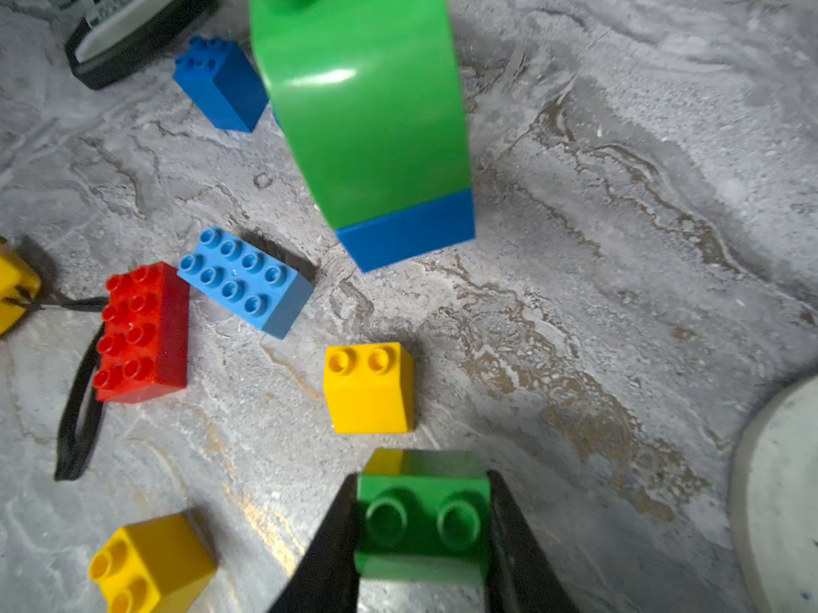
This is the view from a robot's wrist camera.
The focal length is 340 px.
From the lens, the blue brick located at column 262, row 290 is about 6.7in away.
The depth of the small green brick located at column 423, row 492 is 3.2in.
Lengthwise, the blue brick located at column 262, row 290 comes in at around 2.6in.
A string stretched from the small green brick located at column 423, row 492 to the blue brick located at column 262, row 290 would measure 5.0in.
